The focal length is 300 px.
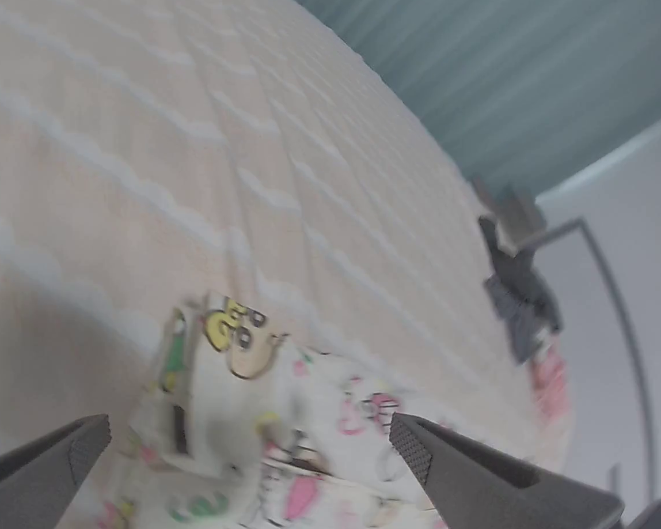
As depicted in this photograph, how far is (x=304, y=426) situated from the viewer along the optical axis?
0.440ft

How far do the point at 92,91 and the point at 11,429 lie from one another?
21.3cm

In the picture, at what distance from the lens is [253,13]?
448mm

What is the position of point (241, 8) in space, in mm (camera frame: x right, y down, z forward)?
(-130, -465, 424)

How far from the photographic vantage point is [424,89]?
1.316m

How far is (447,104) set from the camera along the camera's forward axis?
1.375 m

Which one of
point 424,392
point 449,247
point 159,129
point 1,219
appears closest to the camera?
point 1,219

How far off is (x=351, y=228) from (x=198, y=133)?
17.8cm

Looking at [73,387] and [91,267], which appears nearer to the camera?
[73,387]

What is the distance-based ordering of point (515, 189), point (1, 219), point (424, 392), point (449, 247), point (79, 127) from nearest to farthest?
point (1, 219), point (79, 127), point (424, 392), point (449, 247), point (515, 189)

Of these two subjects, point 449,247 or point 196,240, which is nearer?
point 196,240

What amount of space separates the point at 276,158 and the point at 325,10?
48.14 inches

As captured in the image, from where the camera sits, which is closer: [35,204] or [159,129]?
[35,204]

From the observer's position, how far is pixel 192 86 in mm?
221

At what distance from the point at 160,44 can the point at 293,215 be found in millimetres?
219

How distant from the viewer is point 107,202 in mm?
131

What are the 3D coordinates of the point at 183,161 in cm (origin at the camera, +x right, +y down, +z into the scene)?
(-9.8, -7.3, 18.2)

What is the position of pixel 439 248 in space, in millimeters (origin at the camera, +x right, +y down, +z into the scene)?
(195, -29, 538)

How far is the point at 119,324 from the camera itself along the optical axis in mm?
114

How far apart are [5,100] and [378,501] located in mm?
348

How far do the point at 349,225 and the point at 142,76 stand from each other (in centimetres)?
23.9

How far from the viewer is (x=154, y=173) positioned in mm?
161

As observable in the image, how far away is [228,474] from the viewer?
101 millimetres
